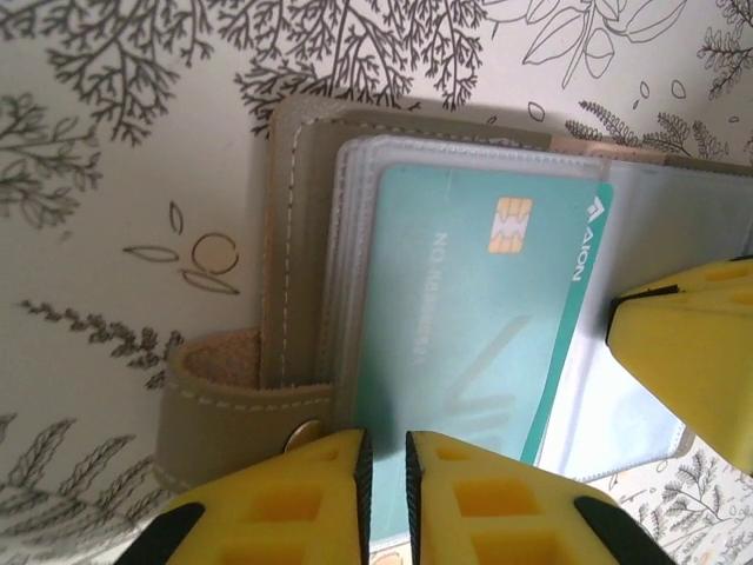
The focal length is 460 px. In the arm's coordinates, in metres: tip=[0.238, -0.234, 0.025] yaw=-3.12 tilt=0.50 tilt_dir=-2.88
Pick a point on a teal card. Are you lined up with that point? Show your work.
Teal card: at (471, 318)
Spot straight below the gripper: (383, 444)
Offset right in the image ≈ 0.020 m
Offset up in the image ≈ 0.026 m
Image right, in the arm's axes = (cos(yaw), sin(yaw)) = (cos(-3.12), sin(-3.12)) = (-1.000, -0.022)
Image up, in the arm's axes = (-sin(yaw), cos(yaw)) = (0.022, -1.000)
Move = offset right × image right + offset up × image up = 0.020 × (-1.000, -0.022) + 0.026 × (0.022, -1.000) = (-0.019, -0.026) m
Target = tip + move = (0.238, -0.234) + (-0.019, -0.026) = (0.219, -0.260) m
Length of the move = √((-0.019)² + (-0.026)²) = 0.032 m
Lined up (within 0.02 m)? 0.032 ≥ 0.02, so no
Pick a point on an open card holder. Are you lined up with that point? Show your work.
Open card holder: at (288, 236)
Spot straight below the gripper: (383, 444)
Offset right in the image ≈ -0.015 m
Offset up in the image ≈ 0.045 m
Image right, in the arm's axes = (cos(yaw), sin(yaw)) = (cos(-3.12), sin(-3.12)) = (-1.000, -0.022)
Image up, in the arm's axes = (-sin(yaw), cos(yaw)) = (0.022, -1.000)
Move = offset right × image right + offset up × image up = -0.015 × (-1.000, -0.022) + 0.045 × (0.022, -1.000) = (0.016, -0.045) m
Target = tip + move = (0.238, -0.234) + (0.016, -0.045) = (0.254, -0.279) m
Length of the move = √(0.016² + (-0.045)²) = 0.048 m
Lined up (within 0.02 m)? 0.048 ≥ 0.02, so no
